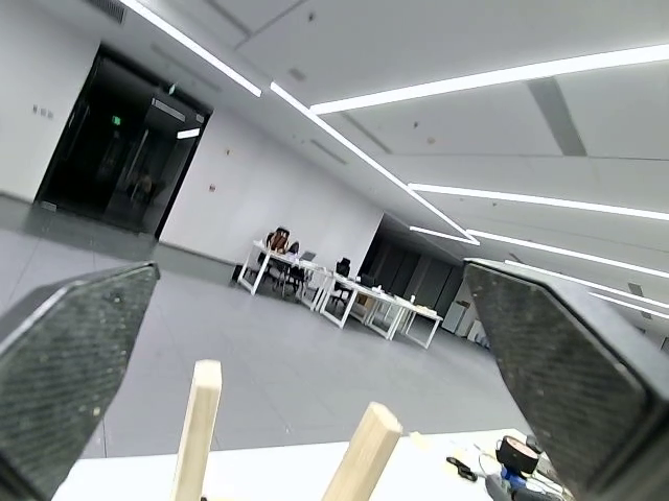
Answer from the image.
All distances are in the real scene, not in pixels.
Determine the distance from the spot at pixel 48,335 to the spot at pixel 35,374.
=> 0.3 inches
Tell me if the spot at pixel 252,456 is beyond 10 inches from the camera.
=> yes
What's nearer the camera in this picture, the spot at pixel 152,279 or the spot at pixel 608,26?
=> the spot at pixel 152,279
Where along the depth axis is the spot at pixel 35,374, counting from the camera?
=> 2.4 inches
Need depth of the spot at pixel 532,321 from the camera.
=> 3.0 inches
The spot at pixel 604,44 is how far from the camera?
=> 69.7 inches
